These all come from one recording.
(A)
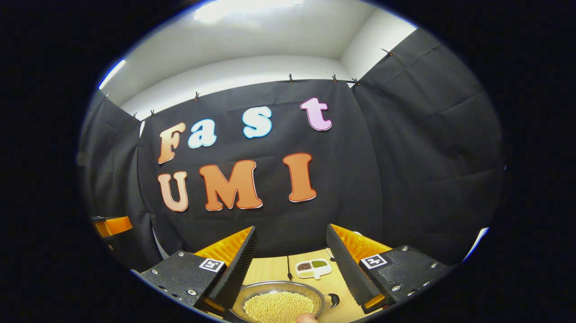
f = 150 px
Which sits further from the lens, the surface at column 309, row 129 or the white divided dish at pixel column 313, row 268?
the surface at column 309, row 129
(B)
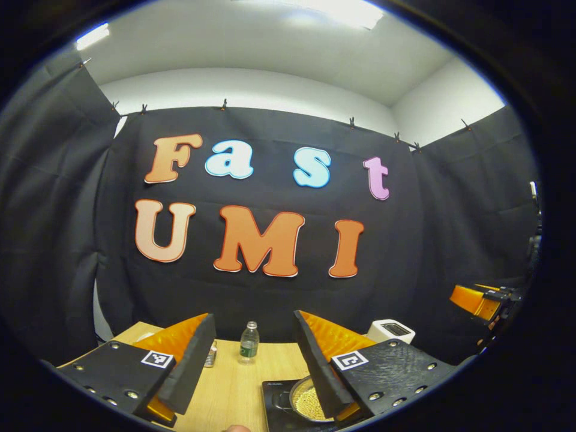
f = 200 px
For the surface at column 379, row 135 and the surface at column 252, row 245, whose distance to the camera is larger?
the surface at column 379, row 135
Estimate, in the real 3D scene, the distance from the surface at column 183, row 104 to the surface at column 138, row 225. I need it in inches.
around 34.2 in
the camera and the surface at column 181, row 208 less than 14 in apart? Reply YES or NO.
NO
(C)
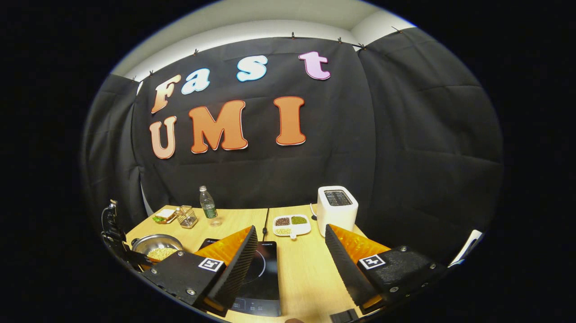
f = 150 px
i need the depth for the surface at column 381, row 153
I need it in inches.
around 30.2 in
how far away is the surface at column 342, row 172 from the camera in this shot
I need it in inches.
around 32.5 in
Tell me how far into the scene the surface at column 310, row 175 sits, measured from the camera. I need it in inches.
around 31.9 in
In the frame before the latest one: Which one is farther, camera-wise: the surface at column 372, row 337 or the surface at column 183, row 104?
the surface at column 183, row 104
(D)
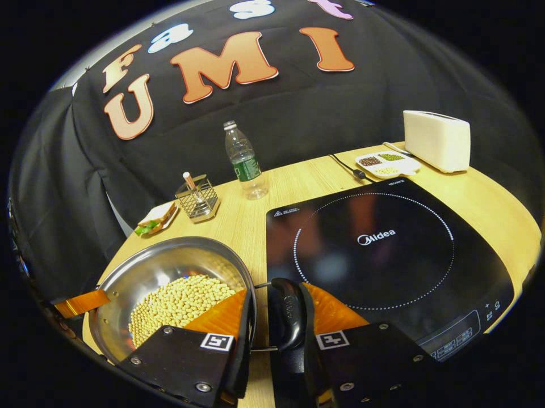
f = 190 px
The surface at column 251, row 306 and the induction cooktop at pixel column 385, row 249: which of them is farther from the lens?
the induction cooktop at pixel column 385, row 249
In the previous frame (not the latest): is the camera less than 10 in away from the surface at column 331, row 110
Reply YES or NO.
NO
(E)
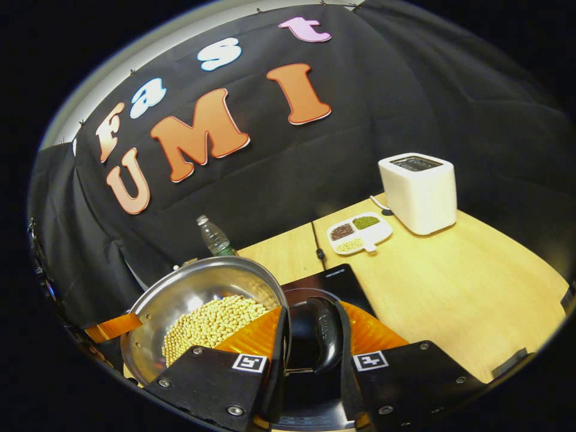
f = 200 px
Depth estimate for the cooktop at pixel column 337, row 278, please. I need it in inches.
around 11.8 in
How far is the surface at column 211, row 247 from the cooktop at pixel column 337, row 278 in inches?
around 14.1 in
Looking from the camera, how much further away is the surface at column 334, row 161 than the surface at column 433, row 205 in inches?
around 14.6 in
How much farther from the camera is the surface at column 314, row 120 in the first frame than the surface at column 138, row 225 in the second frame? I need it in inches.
9.0 in
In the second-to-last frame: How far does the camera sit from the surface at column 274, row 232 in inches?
around 10.1 in
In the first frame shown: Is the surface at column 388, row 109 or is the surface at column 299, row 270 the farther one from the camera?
the surface at column 388, row 109
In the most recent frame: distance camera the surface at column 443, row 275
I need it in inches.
around 8.9 in
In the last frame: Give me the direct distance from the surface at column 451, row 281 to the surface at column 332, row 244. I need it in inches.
around 11.8 in
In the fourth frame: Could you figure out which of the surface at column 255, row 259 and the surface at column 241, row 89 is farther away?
the surface at column 241, row 89
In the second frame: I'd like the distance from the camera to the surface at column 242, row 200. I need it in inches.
around 30.2 in
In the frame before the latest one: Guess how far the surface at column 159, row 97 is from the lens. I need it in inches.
around 18.6 in
